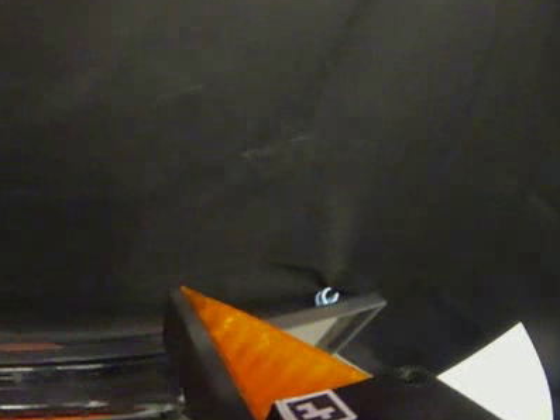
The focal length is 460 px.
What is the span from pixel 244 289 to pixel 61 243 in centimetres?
50.0

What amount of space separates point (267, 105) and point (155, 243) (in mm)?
340

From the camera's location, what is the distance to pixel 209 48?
551mm

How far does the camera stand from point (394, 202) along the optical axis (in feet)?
3.48

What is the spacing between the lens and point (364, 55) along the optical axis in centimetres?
70.2

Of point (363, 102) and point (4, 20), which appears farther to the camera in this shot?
point (363, 102)

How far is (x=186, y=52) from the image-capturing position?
539mm

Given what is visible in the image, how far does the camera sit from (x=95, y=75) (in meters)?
0.50

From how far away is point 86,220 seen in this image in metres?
0.68

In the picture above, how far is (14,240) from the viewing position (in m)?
0.65

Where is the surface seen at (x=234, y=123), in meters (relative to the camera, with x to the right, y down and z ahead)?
(-0.065, -0.144, 0.670)

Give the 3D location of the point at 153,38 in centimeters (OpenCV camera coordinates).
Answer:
(-14.1, -23.3, 50.0)

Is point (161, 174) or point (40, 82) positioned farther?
point (161, 174)

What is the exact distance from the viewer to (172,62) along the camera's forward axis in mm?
539

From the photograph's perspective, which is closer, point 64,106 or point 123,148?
point 64,106

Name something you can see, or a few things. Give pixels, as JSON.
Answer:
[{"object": "lid", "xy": [45, 388]}]

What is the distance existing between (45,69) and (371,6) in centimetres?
48.9

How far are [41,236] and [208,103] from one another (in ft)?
1.18
